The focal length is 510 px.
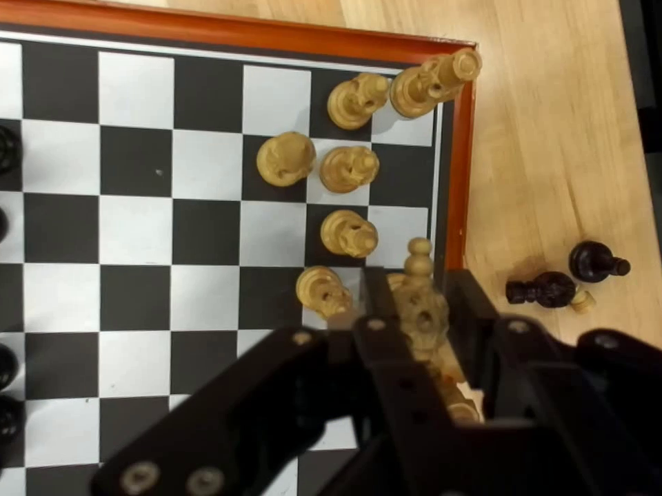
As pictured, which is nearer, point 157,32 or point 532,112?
point 157,32

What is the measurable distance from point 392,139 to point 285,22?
95 mm

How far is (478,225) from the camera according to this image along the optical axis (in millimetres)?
358

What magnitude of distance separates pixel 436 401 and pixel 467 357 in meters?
0.057

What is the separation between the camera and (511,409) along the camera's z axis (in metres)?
0.110

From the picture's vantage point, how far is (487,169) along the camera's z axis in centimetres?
35.6

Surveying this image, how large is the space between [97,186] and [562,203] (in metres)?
0.312

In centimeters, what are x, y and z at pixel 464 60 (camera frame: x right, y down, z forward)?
(6.4, -9.0, 24.3)

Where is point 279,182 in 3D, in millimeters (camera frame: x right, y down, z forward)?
(-30, -39, 295)

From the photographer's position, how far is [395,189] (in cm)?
32.1

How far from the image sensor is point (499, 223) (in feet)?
1.185

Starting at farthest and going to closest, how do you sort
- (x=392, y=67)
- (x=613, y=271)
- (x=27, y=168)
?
(x=613, y=271)
(x=392, y=67)
(x=27, y=168)

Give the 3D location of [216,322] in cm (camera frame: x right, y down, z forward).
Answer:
(-6.9, 4.5, 30.6)

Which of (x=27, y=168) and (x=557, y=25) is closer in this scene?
(x=27, y=168)

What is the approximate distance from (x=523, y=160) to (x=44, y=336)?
0.328m

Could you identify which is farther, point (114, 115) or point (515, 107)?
point (515, 107)

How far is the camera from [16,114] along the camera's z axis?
10.73 inches

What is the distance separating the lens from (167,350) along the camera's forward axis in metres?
0.301

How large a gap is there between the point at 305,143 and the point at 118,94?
13.0 cm

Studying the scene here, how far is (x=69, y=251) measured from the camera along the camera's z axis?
0.285 m

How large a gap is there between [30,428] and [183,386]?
8.7 centimetres

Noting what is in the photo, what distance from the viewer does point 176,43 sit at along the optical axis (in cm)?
28.7

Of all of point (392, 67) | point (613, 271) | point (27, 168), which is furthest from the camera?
point (613, 271)
